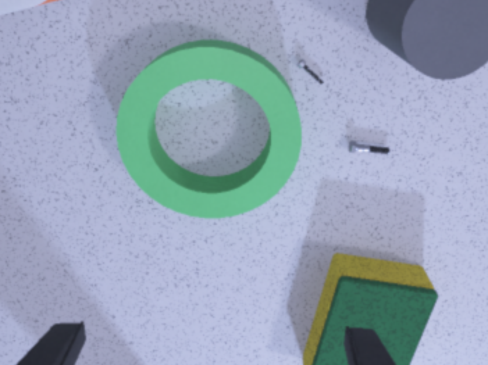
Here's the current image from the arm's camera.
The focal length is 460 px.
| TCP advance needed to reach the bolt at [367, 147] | 17.9 cm |
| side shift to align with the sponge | right 8.9 cm |
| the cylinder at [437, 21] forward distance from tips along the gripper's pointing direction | 11.2 cm |
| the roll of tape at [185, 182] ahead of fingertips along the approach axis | 16.6 cm |
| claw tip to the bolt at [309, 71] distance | 18.8 cm |
